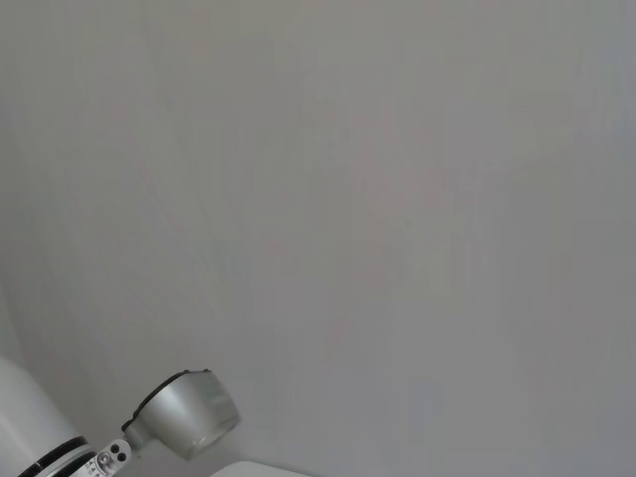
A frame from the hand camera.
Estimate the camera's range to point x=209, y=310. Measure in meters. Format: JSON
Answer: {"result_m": 0.833}
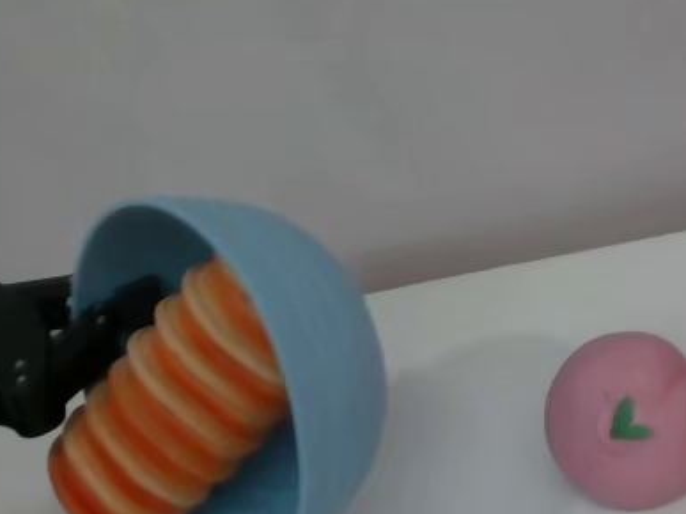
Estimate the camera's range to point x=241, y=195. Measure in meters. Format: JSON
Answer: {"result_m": 0.634}
